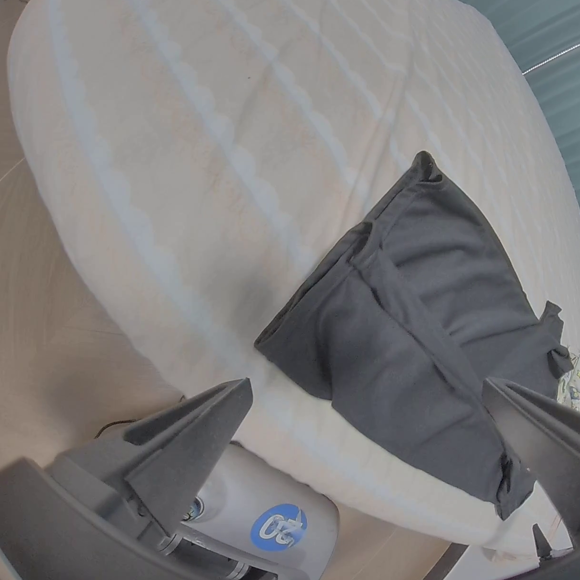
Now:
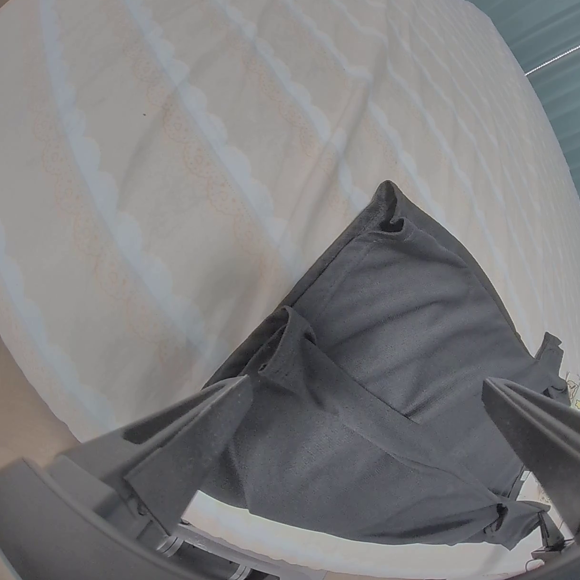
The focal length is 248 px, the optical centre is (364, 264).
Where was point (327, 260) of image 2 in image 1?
[386, 203]
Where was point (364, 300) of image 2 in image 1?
[413, 235]
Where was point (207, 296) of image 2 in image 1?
[304, 216]
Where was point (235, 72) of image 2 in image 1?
[310, 58]
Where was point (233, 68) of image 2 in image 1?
[308, 54]
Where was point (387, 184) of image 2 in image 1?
[423, 153]
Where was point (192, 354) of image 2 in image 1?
[291, 260]
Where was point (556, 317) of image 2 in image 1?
[556, 291]
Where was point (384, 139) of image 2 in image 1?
[417, 121]
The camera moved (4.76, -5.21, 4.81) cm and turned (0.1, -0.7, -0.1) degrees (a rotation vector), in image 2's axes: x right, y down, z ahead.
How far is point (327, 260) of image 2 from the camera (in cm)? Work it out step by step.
In image 1: (386, 203)
Lens distortion: small
With the camera's turn undone = (386, 203) rotated by (-0.1, 0.7, 0.1) degrees = (389, 203)
Shift in x = 389 - 327 = 62 px
Pixels from centre = 389 - 364 = 25 px
Depth = (focal length × move right - pixels from centre × move ahead) / shift = (248 × 4.76 - 25 × 4.81) / 62 = (1180.48 - 120.25) / 62 = 1060.23 / 62 = 17.1 cm
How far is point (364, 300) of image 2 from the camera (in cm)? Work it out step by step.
In image 1: (413, 235)
Lens distortion: small
With the camera's turn undone = (413, 235) rotated by (-0.1, 0.7, 0.1) degrees = (416, 235)
Shift in y = 235 - 300 = -65 px
Pixels from centre = 235 - 264 = -29 px
Depth = (focal length × move down - pixels from centre × move ahead) / shift = (248 × (-5.21) - (-29) × 4.81) / (-65) = (-1292.08 - (-139.49)) / (-65) = -1152.59 / (-65) = 17.7 cm
